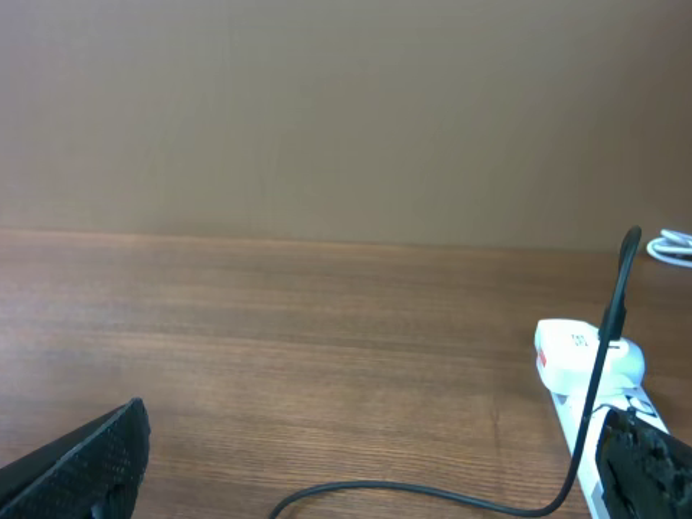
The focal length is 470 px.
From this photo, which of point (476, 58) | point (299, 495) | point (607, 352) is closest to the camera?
point (299, 495)

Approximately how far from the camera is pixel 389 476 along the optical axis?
30.2cm

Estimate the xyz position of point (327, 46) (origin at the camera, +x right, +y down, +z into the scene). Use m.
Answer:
(-0.020, -0.245, 0.539)

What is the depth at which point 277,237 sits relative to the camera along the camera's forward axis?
65.7 cm

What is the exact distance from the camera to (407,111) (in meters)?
0.558

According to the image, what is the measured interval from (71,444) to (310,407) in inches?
11.70

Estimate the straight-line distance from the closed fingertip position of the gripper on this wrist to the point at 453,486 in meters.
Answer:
0.234

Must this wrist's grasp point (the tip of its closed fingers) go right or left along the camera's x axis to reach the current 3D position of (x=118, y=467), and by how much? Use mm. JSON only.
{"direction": "left", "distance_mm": 46}

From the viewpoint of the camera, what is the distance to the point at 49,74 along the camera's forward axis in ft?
1.970

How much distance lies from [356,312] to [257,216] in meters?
0.240

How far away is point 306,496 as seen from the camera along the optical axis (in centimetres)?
29.0

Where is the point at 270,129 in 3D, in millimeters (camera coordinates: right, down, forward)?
(-93, -163, 591)

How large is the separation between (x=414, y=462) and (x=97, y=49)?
58.6 centimetres

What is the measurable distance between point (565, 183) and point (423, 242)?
0.195 m

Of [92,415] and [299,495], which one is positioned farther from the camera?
[92,415]

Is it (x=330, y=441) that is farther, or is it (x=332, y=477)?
(x=330, y=441)

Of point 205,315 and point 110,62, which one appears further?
point 110,62

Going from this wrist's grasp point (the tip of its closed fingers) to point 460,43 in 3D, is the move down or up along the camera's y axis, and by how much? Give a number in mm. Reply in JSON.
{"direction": "up", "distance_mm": 277}

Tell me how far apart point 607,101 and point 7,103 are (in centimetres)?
74.6

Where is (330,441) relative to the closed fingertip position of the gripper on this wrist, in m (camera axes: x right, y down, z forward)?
(-0.016, 0.094, 0.235)

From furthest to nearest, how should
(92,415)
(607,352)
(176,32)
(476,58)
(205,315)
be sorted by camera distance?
(176,32) > (476,58) > (205,315) > (92,415) > (607,352)

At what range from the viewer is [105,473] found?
8.2 centimetres

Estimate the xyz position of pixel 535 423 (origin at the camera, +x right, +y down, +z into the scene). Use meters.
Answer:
(0.141, 0.121, 0.337)

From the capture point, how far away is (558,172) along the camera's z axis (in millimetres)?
563

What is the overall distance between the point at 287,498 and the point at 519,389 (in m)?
0.198

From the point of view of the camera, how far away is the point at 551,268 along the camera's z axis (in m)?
0.557

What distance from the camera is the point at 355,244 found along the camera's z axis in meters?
0.636
